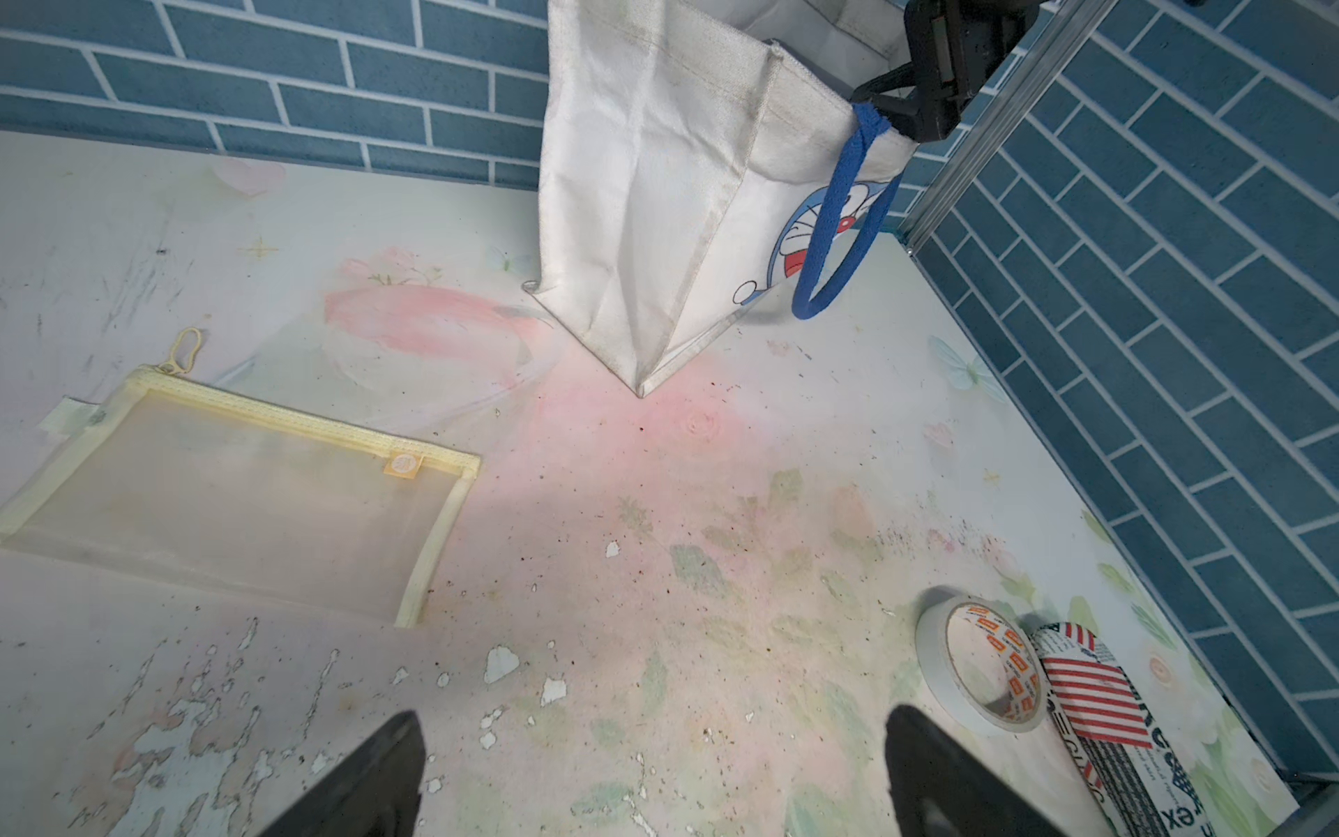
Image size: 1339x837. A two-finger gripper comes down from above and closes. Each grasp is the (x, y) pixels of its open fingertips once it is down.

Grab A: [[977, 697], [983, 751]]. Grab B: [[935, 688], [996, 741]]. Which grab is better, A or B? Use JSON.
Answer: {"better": "A", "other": "too_narrow"}

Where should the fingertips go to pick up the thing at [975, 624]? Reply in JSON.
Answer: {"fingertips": [[985, 679], [1010, 774]]}

